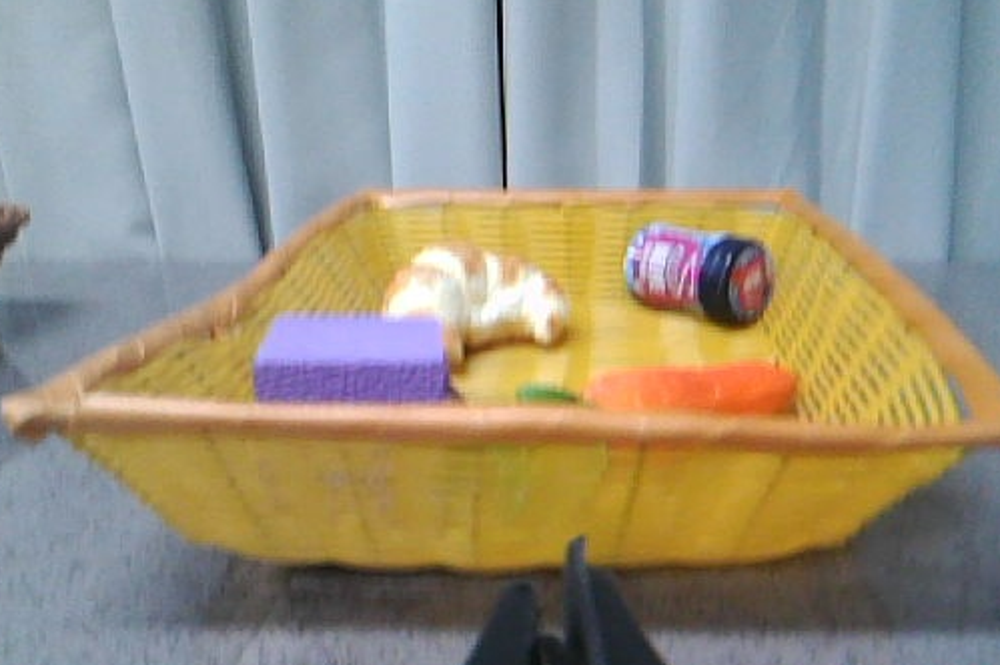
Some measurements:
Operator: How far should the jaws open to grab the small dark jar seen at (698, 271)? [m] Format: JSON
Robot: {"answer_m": 0.045}
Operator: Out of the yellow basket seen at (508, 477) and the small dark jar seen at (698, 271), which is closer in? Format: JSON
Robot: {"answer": "yellow basket"}
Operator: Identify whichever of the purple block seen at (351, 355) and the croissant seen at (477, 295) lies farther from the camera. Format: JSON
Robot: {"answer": "croissant"}
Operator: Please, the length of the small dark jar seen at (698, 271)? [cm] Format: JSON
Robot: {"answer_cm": 8.8}
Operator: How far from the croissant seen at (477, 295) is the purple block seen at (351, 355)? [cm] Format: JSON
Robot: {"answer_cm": 20.9}
